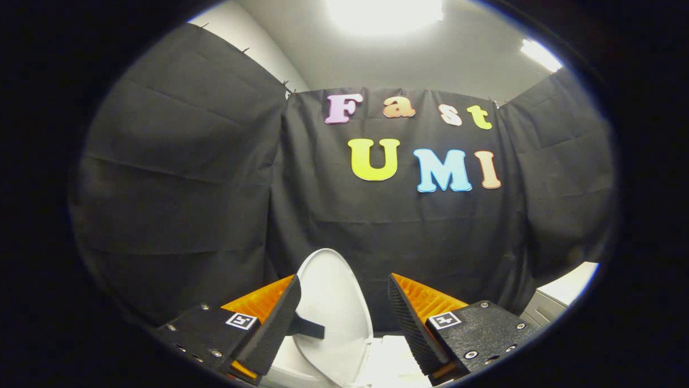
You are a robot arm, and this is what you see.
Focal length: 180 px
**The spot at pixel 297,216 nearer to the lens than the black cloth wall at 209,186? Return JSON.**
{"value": false}

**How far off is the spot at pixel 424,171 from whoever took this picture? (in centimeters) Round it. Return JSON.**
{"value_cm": 104}

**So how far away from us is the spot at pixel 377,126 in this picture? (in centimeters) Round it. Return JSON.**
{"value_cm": 118}

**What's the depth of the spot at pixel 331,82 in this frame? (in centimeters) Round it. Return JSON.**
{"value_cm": 242}

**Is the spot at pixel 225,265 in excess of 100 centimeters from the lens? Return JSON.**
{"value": false}

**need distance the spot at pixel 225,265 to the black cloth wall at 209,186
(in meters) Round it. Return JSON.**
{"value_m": 0.42}

